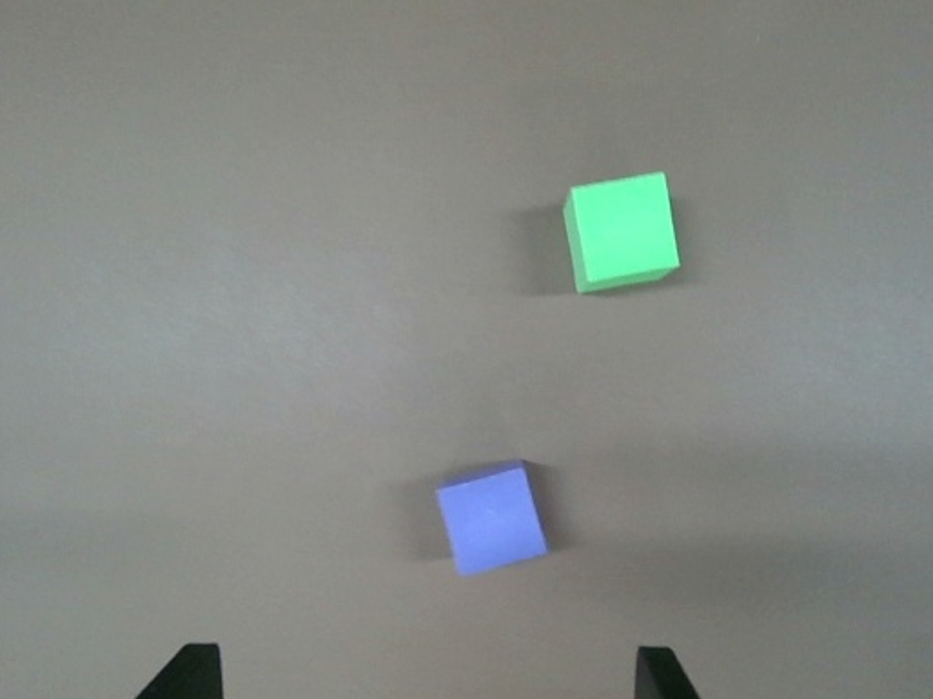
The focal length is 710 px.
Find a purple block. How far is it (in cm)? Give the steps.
Pixel: (489, 505)
Opposite edges: (478, 470), (504, 565)
Size in the image = √((504 - 478)² + (565 - 470)²) = 98 px
True size ≈ 6.5 cm
Distance from the camera = focal length · true size / size in the image = 710 · 6.5 / 98 = 47.1 cm
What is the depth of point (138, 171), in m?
0.518
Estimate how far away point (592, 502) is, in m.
0.519
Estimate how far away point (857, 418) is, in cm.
50.9
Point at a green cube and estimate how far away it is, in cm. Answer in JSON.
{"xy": [621, 236], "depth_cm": 44.8}
